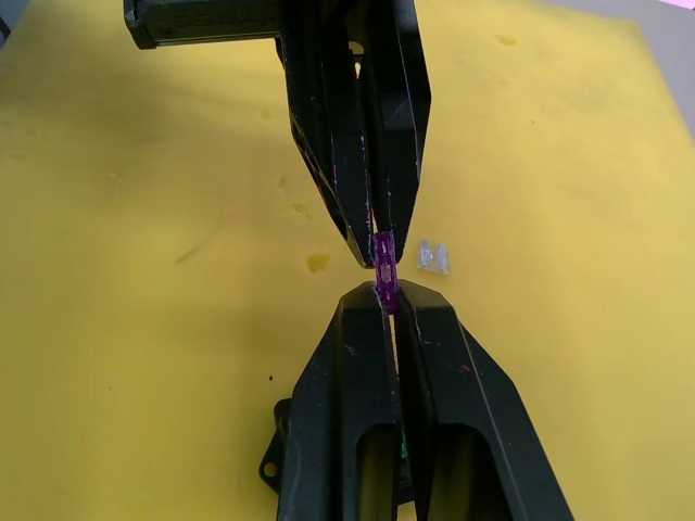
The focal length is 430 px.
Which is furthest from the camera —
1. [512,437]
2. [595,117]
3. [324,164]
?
[595,117]

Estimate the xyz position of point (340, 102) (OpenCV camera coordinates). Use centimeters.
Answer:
(-0.2, -3.6, 9.8)

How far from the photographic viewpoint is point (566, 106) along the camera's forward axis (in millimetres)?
344

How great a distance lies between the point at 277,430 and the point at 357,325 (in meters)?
0.119

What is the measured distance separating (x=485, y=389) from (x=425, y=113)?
2.56 inches

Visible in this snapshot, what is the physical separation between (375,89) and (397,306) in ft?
0.170

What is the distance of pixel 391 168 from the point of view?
0.318ft

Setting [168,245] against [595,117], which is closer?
[168,245]

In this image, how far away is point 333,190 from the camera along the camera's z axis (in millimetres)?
93

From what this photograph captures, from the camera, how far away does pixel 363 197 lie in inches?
3.69

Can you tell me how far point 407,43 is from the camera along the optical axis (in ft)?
0.343

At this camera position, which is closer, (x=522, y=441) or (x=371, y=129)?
(x=522, y=441)

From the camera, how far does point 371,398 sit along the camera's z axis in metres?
0.060

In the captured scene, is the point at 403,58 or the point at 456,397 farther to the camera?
the point at 403,58

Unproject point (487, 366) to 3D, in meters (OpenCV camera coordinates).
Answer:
(0.022, 0.017, 0.068)

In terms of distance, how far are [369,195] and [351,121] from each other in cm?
1.8

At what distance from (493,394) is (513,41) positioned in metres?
0.393

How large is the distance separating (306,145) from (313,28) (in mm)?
32

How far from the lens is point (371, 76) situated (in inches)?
4.05

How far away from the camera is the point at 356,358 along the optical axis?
0.215 ft

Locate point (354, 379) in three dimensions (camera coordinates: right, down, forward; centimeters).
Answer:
(0.1, 1.7, 6.3)

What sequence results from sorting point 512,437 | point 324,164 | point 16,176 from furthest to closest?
point 16,176 → point 324,164 → point 512,437

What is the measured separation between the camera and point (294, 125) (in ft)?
0.325
